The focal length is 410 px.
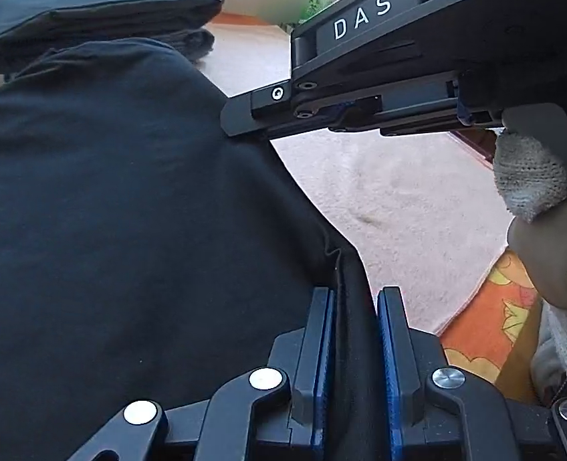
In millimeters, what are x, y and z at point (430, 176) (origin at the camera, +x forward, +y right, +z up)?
(388, 145, 53)

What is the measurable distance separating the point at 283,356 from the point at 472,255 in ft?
0.867

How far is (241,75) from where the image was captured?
1.427ft

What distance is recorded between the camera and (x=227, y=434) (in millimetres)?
64

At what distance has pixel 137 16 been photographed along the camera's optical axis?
0.974 feet

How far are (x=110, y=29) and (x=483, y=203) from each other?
385 mm

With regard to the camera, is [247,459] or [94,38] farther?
[94,38]

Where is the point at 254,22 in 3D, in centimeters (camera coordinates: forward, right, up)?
(64.9, -6.1, 35.6)

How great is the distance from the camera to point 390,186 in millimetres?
349

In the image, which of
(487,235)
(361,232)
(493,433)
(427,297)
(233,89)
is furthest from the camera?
(233,89)

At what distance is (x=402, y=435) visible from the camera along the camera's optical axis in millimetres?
64

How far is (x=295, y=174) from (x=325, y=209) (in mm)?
42

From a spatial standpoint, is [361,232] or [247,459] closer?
[247,459]

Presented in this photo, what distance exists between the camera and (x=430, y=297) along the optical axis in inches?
9.95

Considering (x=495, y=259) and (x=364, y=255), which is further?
(x=495, y=259)

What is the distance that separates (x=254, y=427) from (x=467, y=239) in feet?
0.976

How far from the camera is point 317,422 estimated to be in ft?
0.228

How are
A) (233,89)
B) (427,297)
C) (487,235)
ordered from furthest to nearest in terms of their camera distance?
1. (233,89)
2. (487,235)
3. (427,297)

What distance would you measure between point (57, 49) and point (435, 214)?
0.344 metres

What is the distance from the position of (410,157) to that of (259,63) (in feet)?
0.744

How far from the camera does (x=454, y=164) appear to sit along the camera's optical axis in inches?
16.97

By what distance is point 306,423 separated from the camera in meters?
0.069

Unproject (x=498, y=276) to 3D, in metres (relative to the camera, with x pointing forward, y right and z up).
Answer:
(0.292, 0.167, -0.039)
